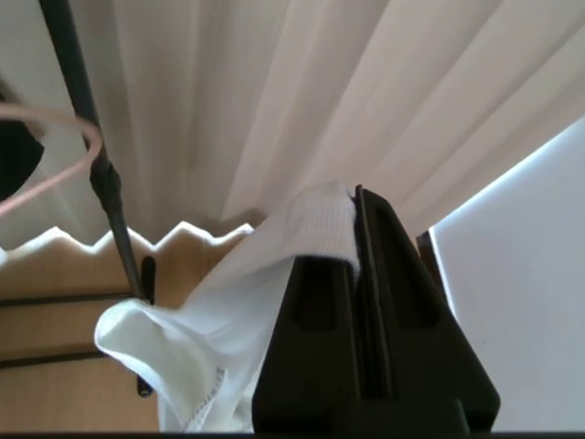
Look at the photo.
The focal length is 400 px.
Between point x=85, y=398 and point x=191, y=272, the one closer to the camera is point x=85, y=398.
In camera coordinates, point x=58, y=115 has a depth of 0.76 metres.
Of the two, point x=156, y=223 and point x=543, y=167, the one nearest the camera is point x=543, y=167.
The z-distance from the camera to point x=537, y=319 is 1.07 metres.
